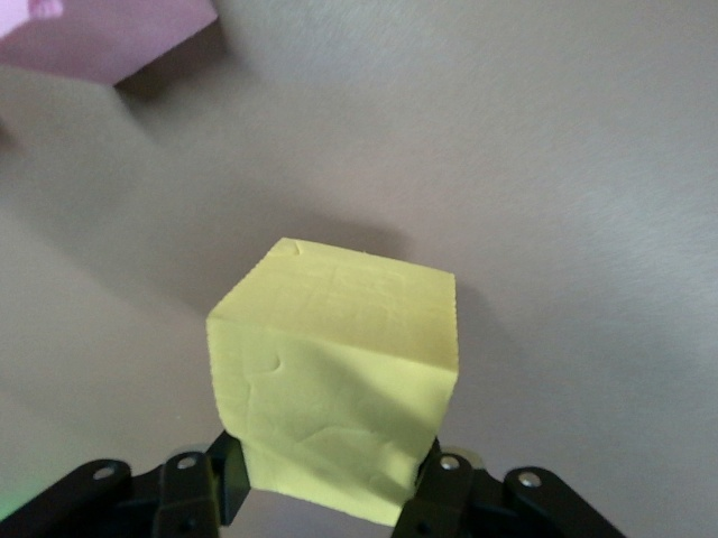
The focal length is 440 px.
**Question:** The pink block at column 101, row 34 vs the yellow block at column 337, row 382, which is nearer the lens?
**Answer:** Looks like the yellow block.

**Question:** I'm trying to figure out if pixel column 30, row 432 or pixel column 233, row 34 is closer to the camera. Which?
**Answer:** Pixel column 233, row 34, by the look of it.

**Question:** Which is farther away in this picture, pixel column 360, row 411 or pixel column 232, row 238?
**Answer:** Pixel column 232, row 238 is more distant.

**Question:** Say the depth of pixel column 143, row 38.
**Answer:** I'd estimate 6.4 inches.

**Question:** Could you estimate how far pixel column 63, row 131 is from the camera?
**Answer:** I'd say 7.9 inches.

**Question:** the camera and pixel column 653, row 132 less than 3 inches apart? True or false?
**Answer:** False.

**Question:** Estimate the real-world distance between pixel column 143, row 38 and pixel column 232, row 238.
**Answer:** Best guess: 3.4 inches.

